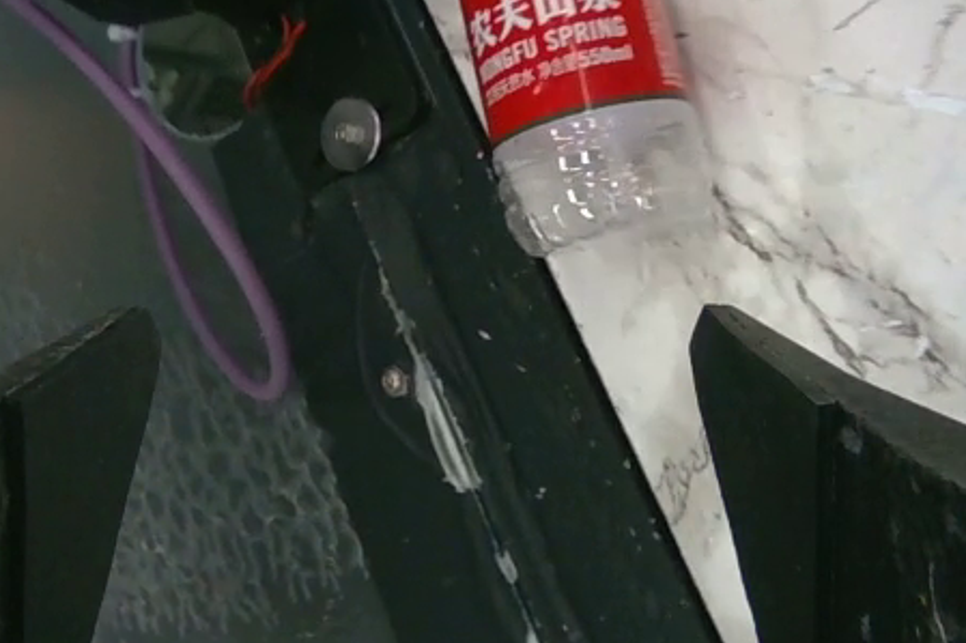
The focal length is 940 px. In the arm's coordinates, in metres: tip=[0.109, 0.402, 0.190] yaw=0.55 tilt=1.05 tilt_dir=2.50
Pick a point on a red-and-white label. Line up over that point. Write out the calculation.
Red-and-white label: pixel (571, 35)
Spot straight below the gripper: (732, 290)
Gap right in the picture ≈ -0.027 m
Gap up in the picture ≈ 0.074 m
Picture right, in the arm's axes = (cos(yaw), sin(yaw)) = (cos(0.55), sin(0.55)) = (0.853, 0.523)
Picture up, in the arm's axes = (-sin(yaw), cos(yaw)) = (-0.523, 0.853)
Move = gap right * picture right + gap up * picture up = -0.027 * (0.853, 0.523) + 0.074 * (-0.523, 0.853) = (-0.062, 0.049) m
Target = tip + move = (0.109, 0.402) + (-0.062, 0.049) = (0.047, 0.451) m
Length of the move = sqrt((-0.062)^2 + 0.049^2) = 0.079 m
Already lined up (within 0.02 m)? 0.079 >= 0.02, so no
